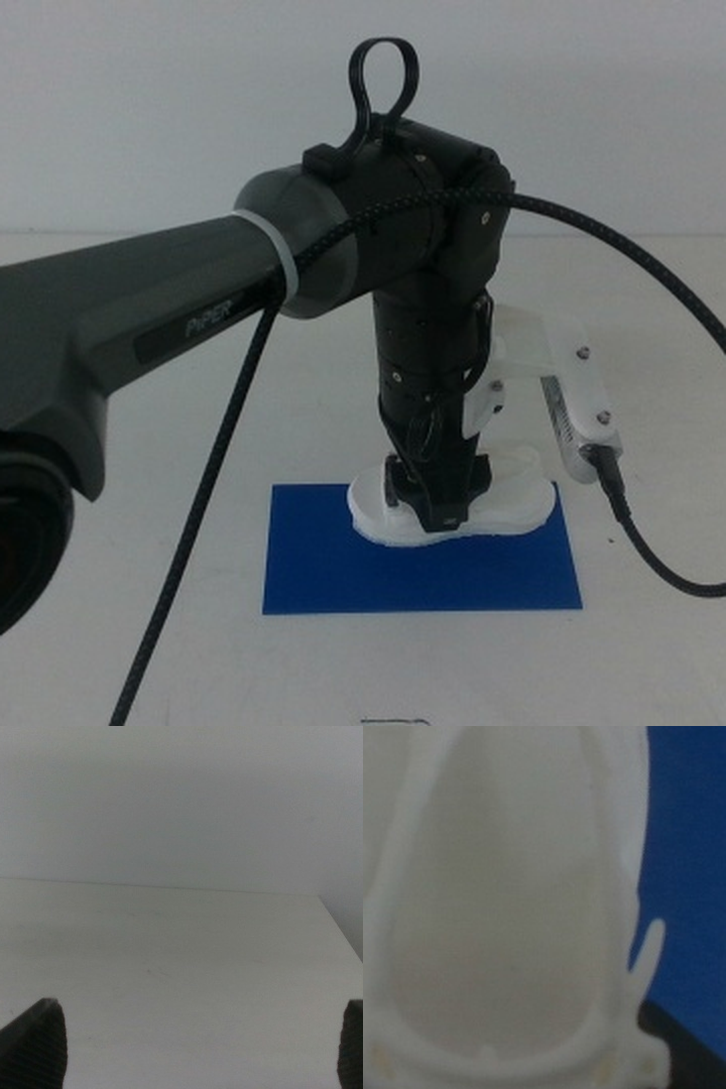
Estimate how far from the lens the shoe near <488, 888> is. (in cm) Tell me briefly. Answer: The shoe near <488, 888> is at a depth of 12.1 centimetres.
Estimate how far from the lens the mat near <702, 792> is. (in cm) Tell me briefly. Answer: The mat near <702, 792> is at a depth of 16.1 centimetres.
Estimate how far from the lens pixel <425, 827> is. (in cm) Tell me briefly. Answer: Pixel <425, 827> is at a depth of 11.9 centimetres.
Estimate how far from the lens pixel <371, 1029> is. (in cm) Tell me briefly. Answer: Pixel <371, 1029> is at a depth of 10.8 centimetres.
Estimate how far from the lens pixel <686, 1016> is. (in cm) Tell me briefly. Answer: Pixel <686, 1016> is at a depth of 17.7 centimetres.
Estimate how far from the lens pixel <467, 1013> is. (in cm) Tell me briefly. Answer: Pixel <467, 1013> is at a depth of 11.6 centimetres.
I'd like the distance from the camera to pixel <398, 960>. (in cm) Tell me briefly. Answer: Pixel <398, 960> lies at roughly 11.4 centimetres from the camera.
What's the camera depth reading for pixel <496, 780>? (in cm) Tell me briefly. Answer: Seen from the camera, pixel <496, 780> lies at a depth of 12.2 centimetres.
